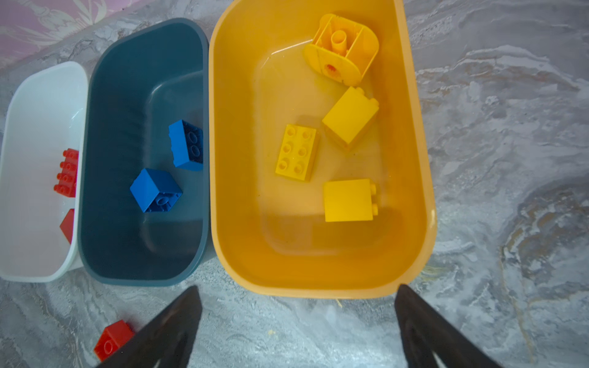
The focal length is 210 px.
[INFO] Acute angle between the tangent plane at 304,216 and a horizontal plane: 2°
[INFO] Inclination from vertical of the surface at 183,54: 8°
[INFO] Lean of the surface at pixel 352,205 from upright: 88°
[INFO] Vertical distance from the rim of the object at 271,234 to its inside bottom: 6.4 cm
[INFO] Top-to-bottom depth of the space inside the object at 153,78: 6.3 cm
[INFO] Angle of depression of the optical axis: 72°
